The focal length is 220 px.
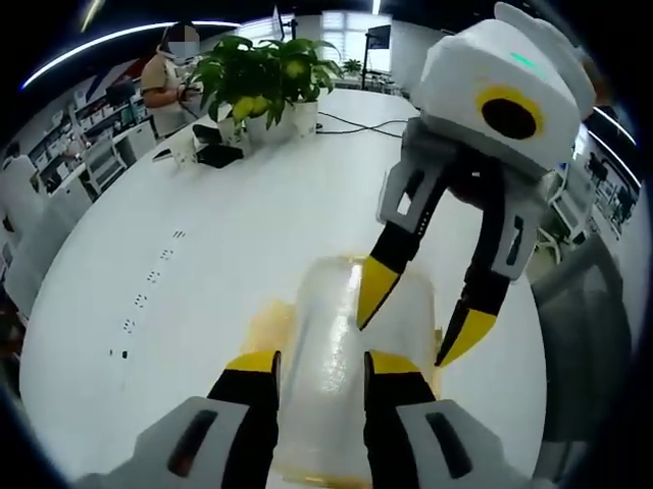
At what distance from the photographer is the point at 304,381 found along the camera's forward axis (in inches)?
6.88

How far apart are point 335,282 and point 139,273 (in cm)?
29.9

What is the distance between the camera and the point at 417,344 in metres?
0.20

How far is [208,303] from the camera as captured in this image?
22.3cm

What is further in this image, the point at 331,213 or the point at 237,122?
the point at 237,122

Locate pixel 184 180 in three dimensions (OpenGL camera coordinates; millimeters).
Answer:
(-323, 167, -409)

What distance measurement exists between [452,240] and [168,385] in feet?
1.39

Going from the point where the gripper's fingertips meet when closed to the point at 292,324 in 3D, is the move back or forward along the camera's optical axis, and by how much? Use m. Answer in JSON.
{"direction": "forward", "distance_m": 0.088}

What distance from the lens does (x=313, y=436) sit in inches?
5.49

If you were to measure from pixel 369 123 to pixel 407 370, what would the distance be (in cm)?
75.4

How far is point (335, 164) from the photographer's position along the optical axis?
16.67 inches

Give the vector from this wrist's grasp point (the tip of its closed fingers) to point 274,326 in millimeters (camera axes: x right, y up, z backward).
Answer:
(-47, -26, -86)

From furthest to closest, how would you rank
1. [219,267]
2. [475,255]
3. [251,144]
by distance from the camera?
[251,144]
[219,267]
[475,255]

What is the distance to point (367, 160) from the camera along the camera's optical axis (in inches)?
17.36

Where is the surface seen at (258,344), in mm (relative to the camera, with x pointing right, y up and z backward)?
(-64, -93, -196)

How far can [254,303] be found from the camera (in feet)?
0.74

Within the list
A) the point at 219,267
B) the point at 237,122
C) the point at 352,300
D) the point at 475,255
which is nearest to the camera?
the point at 475,255

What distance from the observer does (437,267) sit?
10.16 inches

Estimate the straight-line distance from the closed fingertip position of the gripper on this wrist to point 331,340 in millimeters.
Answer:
86

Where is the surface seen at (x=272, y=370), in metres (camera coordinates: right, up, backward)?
(-0.023, -0.054, -0.087)

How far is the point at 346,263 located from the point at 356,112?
2.520 ft

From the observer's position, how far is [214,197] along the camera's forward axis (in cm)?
35.6

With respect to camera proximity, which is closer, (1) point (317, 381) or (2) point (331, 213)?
(1) point (317, 381)

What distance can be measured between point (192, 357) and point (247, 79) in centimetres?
50.2

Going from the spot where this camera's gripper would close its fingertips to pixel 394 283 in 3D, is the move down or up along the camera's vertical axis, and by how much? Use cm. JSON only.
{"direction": "up", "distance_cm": 3.3}

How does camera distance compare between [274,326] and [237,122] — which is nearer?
[274,326]

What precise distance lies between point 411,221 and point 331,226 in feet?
0.67
